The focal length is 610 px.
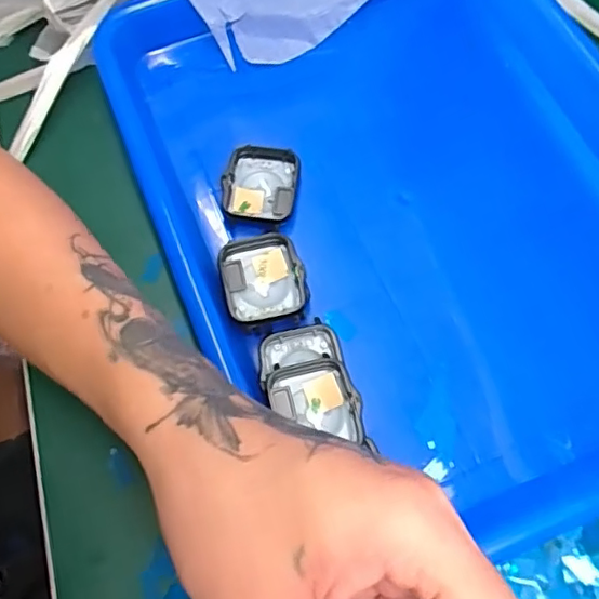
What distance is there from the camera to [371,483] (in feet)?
0.56

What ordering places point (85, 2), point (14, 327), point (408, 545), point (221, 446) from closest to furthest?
point (408, 545) → point (221, 446) → point (14, 327) → point (85, 2)

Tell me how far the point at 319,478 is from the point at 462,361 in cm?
15.6

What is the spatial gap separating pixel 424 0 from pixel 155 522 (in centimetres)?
34.4

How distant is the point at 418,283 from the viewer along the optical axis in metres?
0.33

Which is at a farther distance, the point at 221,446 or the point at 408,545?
the point at 221,446

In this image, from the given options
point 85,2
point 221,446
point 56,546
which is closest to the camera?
point 221,446

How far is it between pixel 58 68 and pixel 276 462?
10.31 inches

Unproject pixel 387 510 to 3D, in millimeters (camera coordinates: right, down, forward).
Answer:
(23, 55, 164)

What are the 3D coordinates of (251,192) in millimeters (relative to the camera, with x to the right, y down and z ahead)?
(-27, -57, 323)

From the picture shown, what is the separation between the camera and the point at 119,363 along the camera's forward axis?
0.20 metres

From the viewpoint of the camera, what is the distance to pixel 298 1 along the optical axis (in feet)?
1.14

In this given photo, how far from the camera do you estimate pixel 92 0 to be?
0.34 meters

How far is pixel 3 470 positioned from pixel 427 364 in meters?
0.35

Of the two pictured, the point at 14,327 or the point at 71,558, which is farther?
the point at 71,558

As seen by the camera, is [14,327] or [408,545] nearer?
[408,545]

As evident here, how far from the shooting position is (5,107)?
350mm

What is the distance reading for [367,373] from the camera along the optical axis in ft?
0.96

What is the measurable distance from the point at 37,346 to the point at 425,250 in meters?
0.20

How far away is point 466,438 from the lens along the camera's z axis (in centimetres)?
28.5

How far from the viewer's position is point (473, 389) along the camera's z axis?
0.983ft

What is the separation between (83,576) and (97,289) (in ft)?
0.43

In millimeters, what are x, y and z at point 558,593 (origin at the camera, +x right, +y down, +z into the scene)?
(107, 122, 266)
